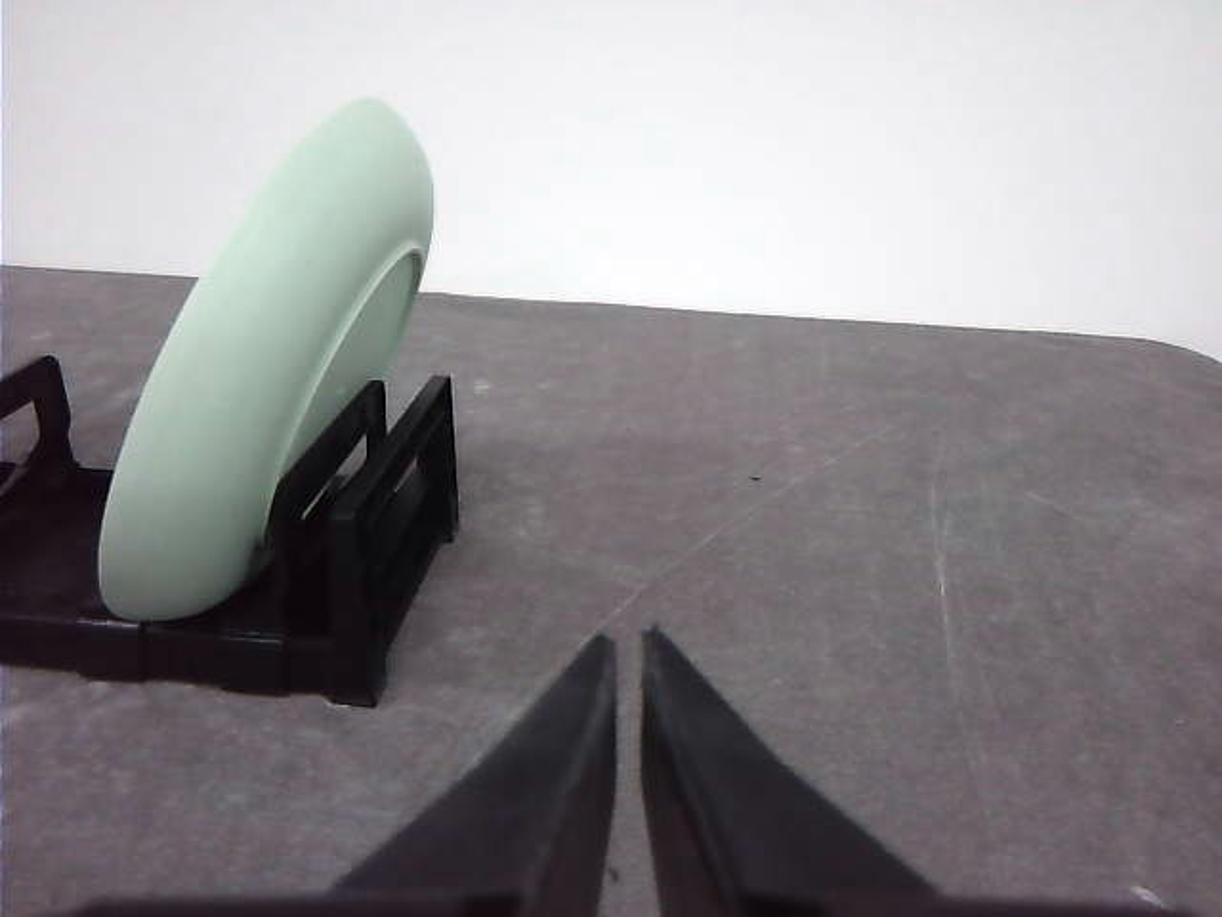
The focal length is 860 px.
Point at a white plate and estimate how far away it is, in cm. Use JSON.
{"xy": [294, 319], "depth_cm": 23.5}
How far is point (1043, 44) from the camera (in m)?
0.618
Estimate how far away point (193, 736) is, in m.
0.286
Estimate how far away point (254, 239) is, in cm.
22.5
